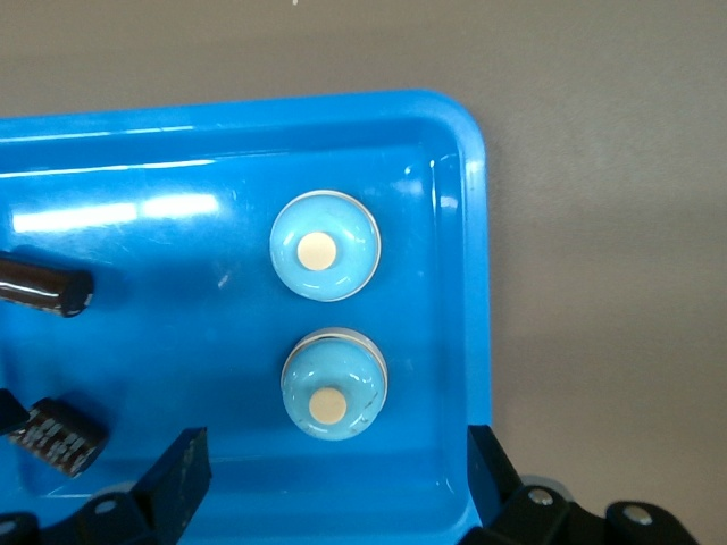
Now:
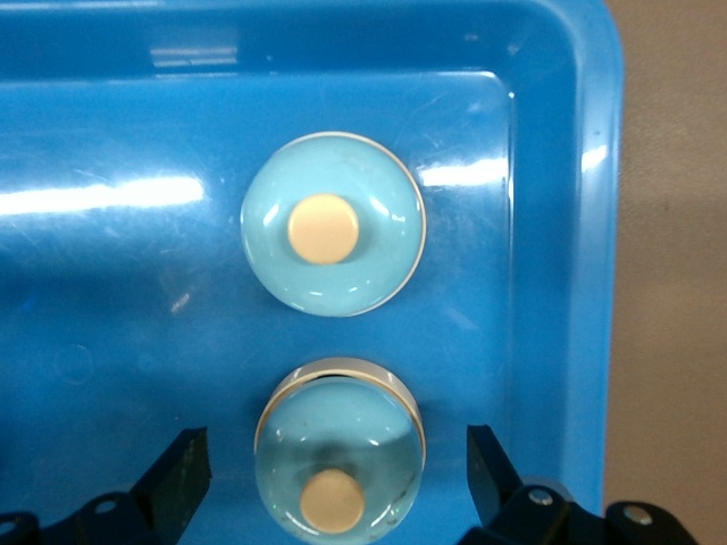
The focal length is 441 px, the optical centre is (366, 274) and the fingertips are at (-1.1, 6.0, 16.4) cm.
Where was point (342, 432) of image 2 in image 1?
[333, 368]
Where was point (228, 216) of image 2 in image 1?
[260, 239]
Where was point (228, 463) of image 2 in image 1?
[265, 397]
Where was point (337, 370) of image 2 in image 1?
[330, 334]
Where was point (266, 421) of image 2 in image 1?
[288, 365]
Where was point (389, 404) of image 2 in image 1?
[362, 353]
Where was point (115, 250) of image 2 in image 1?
[185, 258]
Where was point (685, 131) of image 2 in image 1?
[542, 178]
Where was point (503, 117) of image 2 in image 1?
[427, 175]
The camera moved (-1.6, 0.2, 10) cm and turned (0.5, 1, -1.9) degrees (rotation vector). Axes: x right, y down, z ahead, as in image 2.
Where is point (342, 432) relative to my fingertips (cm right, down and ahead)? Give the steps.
In image 1: (333, 368)
Lens distortion: small
Corrected for the turn = (333, 368) rotated by (-0.5, -1, 1.9) degrees = (322, 371)
Disparity in y = 371 - 432 = -61 px
Pixels from centre = 371 - 274 = 97 px
Depth = (focal length · move down - pixels from centre · move ahead) / disparity = (441 · 0.2 - 97 · 10) / (-61) = (88.2 - 970) / (-61) = -881.8 / (-61) = 14.5 cm
Right of the camera = (x - centre x) · depth / focal length = (342 - 366) · 14.5 / 441 = -0.8 cm
Down from the camera = (y - centre y) · depth / focal length = (432 - 274) · 14.5 / 441 = 5.2 cm
Offset = (right, down, depth) - fingertips = (-0.8, 5.2, 14.5) - (-1.1, 6.0, 16.4) = (0.3, -0.8, -1.9) cm
Between the fingers? yes
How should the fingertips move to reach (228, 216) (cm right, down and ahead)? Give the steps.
In image 1: (260, 239)
Lens distortion: small
Corrected for the turn = (260, 239) rotated by (-0.5, -1, 1.9) degrees = (253, 239)
Disparity in x = 253 - 228 = 25 px
Pixels from centre = 253 - 366 = -113 px
Depth = (focal length · move right - pixels from centre · move ahead) / disparity = (441 · (-1.6) - (-113) · 10) / 25 = (-705.6 - (-1130)) / 25 = 424.4 / 25 = 17.0 cm
Right of the camera = (x - centre x) · depth / focal length = (228 - 366) · 17.0 / 441 = -5.3 cm
Down from the camera = (y - centre y) · depth / focal length = (216 - 274) · 17.0 / 441 = -2.2 cm
Offset = (right, down, depth) - fingertips = (-5.3, -2.2, 17.0) - (-1.1, 6.0, 16.4) = (-4.2, -8.2, 0.6) cm
Between the fingers? no
